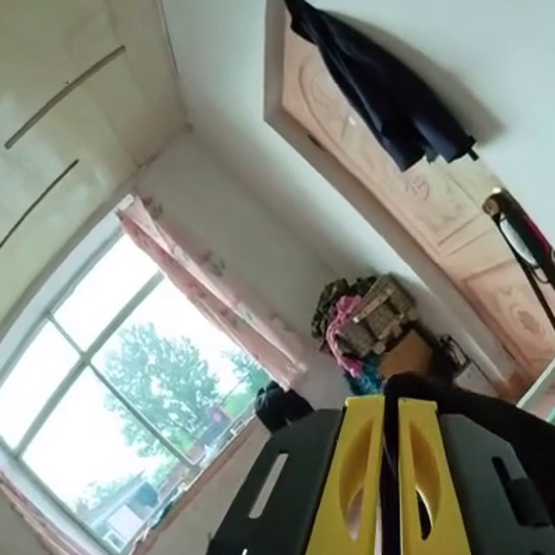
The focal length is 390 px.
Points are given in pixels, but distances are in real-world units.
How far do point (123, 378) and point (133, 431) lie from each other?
491 millimetres

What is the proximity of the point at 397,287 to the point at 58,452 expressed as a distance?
340.6 centimetres

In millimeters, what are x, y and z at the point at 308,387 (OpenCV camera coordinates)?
(230, 866, 3080)

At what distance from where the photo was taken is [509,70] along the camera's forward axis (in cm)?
96.0

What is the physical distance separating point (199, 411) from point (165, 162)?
2319 mm

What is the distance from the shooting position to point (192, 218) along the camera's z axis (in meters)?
3.650

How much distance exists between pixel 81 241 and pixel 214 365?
176.7 cm

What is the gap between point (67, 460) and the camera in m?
3.357

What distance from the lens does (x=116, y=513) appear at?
3.220 metres

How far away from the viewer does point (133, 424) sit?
135.80 inches

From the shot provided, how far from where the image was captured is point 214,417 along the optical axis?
135.33 inches

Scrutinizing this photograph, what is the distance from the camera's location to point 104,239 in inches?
155.16

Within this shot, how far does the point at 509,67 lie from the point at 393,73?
0.396m

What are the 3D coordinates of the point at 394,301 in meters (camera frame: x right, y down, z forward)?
(0.753, 0.136, 2.515)

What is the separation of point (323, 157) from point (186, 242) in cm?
155.1

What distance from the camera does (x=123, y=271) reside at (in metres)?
3.830

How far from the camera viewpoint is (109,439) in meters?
3.416

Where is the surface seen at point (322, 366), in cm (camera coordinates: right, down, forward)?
(34.7, 70.3, 311.0)
